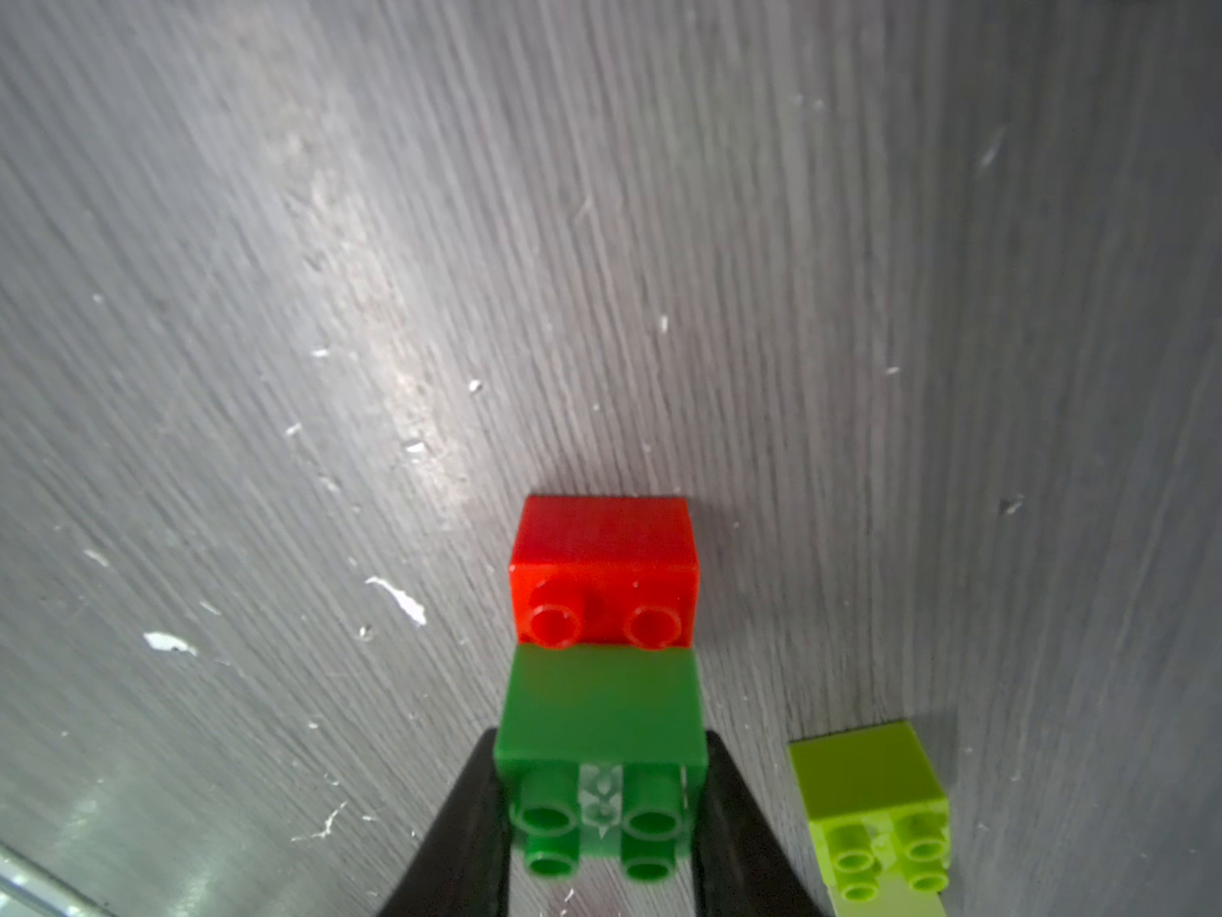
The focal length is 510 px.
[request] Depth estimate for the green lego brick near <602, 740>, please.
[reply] 79 mm
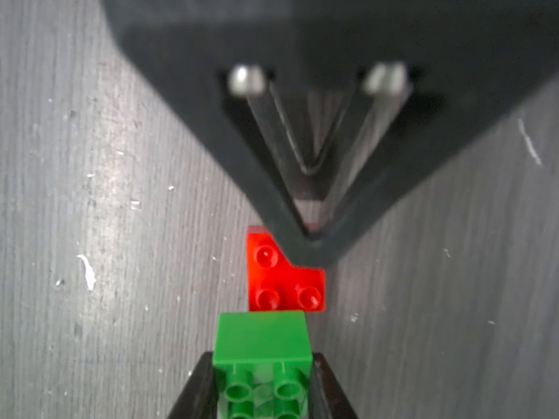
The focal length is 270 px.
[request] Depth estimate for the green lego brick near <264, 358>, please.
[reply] 85 mm
